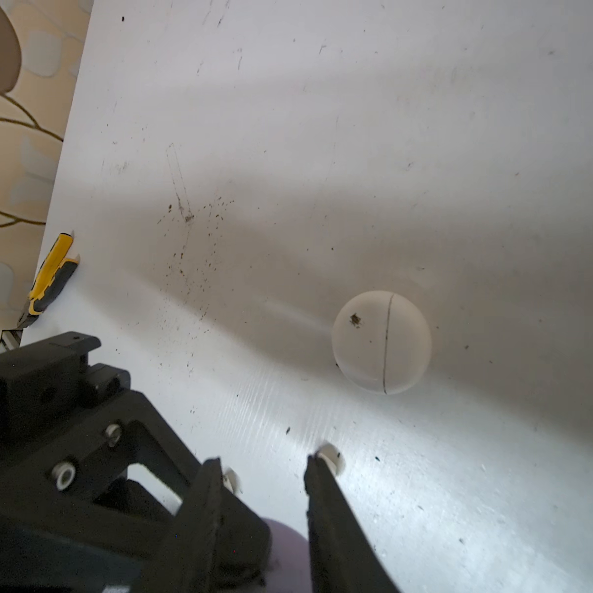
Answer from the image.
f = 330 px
Check whether the end effector's approach axis comes within 2.4 centimetres of the round white case at column 380, row 348. (Y/N) N
Is the gripper going to be short of the round white case at column 380, row 348 even after moving 16 centimetres in the direction it points? (Y/N) N
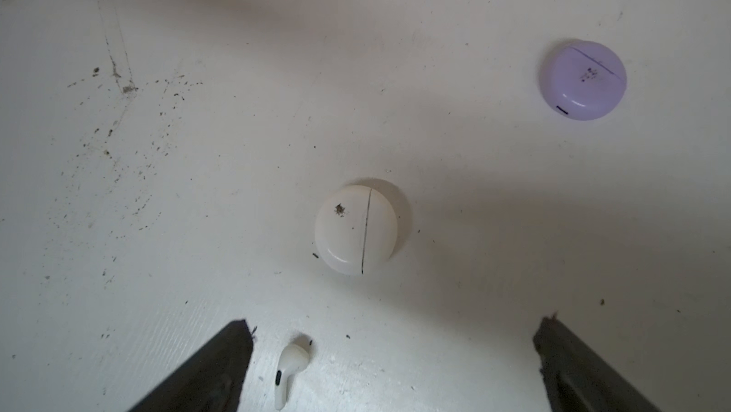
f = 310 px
Check whether the end effector's approach axis comes within 2 centimetres of the white case at column 355, row 229. (Y/N) N
Is the gripper going to be short of the lilac case at column 583, row 80 even after moving 6 centimetres in the direction it points? (Y/N) Y
